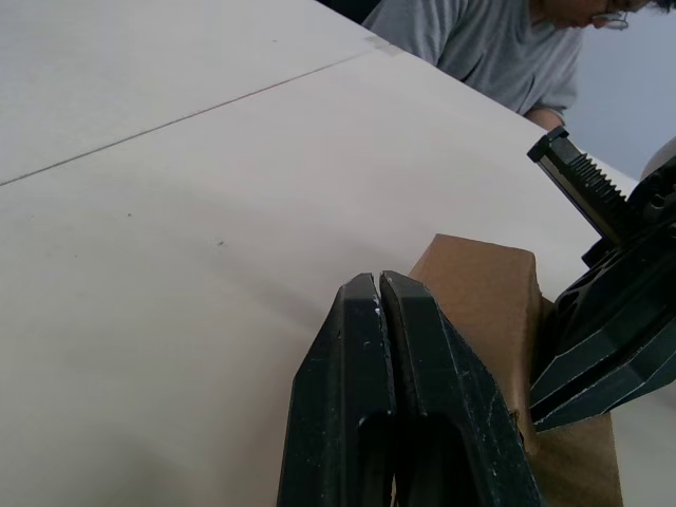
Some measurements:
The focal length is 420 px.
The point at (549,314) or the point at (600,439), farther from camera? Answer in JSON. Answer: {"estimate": "point at (549,314)"}
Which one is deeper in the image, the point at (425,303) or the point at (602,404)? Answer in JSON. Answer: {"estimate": "point at (602,404)"}
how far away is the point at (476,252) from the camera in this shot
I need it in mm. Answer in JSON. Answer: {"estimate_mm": 128}
